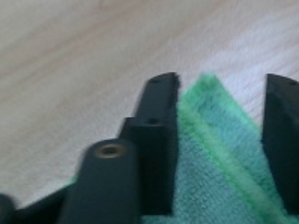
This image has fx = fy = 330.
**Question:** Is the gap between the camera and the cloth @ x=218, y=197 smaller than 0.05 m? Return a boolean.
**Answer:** False

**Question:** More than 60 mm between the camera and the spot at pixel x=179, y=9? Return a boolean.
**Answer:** True

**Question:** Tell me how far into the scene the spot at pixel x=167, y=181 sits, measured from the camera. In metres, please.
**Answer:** About 0.078 m.

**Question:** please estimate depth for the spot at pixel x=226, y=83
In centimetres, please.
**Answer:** About 13.2 cm.

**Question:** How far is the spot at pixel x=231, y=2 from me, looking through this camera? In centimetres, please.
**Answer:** About 14.5 cm.

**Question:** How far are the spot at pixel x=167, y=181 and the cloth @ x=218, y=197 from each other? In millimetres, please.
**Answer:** About 26 mm.

